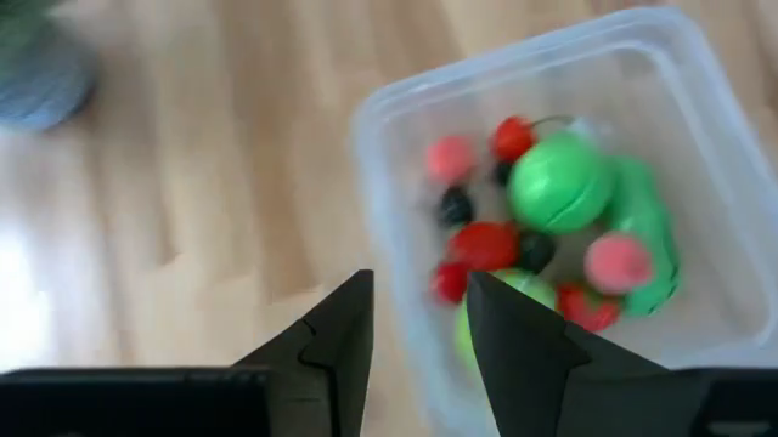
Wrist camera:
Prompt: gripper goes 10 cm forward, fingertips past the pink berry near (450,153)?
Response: no

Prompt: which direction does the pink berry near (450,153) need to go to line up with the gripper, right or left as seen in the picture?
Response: left

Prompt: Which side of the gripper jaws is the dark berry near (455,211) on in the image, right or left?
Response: right

